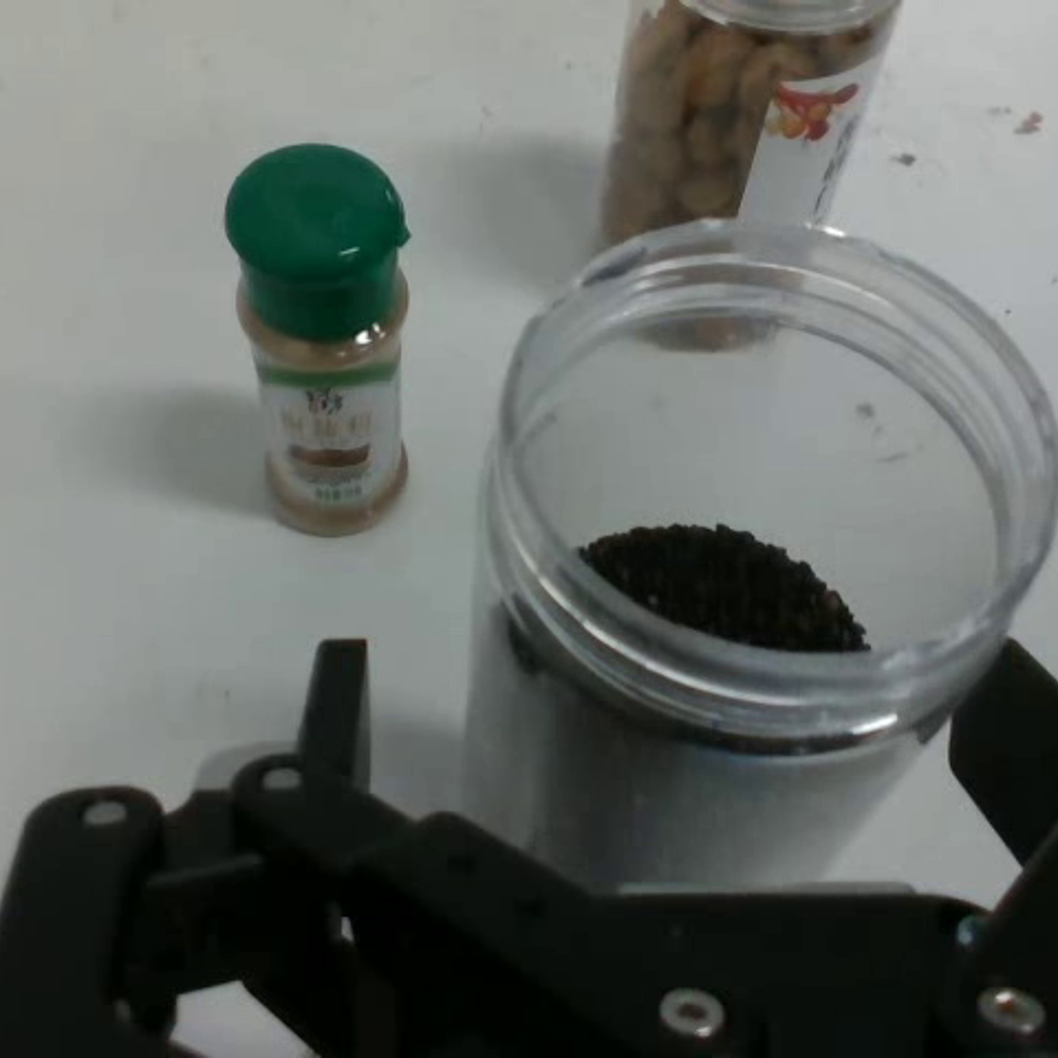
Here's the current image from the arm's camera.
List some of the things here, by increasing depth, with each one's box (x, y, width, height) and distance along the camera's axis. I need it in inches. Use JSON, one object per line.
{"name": "green-capped spice bottle", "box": [225, 145, 183, 391], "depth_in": 10.5}
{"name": "jar of nuts", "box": [602, 0, 297, 245], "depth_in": 12.6}

